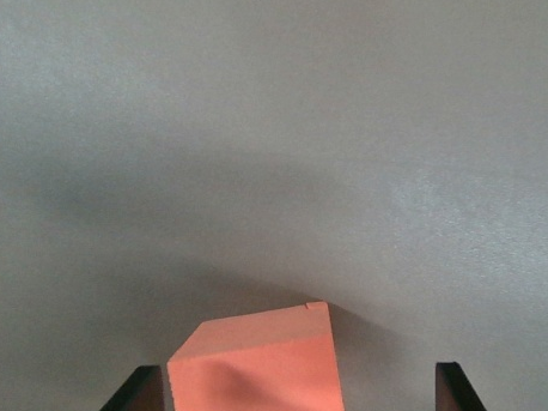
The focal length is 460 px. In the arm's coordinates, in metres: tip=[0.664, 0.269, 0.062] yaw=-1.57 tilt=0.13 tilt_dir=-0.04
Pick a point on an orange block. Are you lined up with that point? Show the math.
Orange block: at (261, 403)
Where the gripper would land: (301, 357)
Gap right in the image ≈ -0.016 m
Gap up in the image ≈ -0.016 m
Image right, in the arm's axes = (cos(yaw), sin(yaw)) = (cos(-1.57), sin(-1.57)) = (0.001, -1.000)
Image up, in the arm's axes = (-sin(yaw), cos(yaw)) = (1.000, 0.001)
Move = gap right · image right + gap up · image up = -0.016 · (0.001, -1.000) + (-0.016) · (1.000, 0.001) = (-0.016, 0.016) m
New position = tip + move = (0.664, 0.269) + (-0.016, 0.016) = (0.648, 0.285) m
Distance to move = √((-0.016)² + 0.016²) = 0.023 m
Lined up (within 0.02 m)? 0.023 ≥ 0.02, so no
